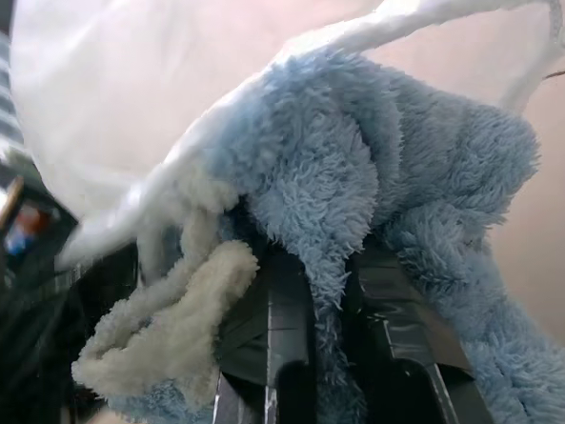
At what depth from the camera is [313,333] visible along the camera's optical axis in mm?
62

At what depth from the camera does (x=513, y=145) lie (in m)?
0.09

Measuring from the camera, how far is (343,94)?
0.07m

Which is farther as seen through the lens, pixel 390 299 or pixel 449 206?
pixel 449 206

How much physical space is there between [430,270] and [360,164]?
1.24 inches

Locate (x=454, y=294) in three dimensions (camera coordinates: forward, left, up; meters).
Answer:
(0.087, -0.040, -0.019)

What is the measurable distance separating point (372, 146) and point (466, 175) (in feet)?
0.10

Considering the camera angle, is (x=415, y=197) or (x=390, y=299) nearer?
(x=390, y=299)

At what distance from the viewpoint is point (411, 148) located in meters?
0.09

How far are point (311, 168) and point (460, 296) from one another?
48 millimetres

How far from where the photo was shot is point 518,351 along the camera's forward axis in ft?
0.27

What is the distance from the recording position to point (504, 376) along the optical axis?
3.19 inches

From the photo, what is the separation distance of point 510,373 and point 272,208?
0.06 metres

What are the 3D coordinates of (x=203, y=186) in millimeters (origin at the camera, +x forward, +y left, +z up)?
(81, 18, 6)

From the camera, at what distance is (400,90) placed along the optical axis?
8.3 centimetres

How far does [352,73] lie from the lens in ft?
0.24

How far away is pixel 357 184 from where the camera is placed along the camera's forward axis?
7.5 centimetres

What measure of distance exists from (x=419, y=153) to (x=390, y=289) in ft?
0.12

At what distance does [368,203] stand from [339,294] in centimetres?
1.9

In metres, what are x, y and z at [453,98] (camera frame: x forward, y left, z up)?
(0.090, -0.041, 0.028)
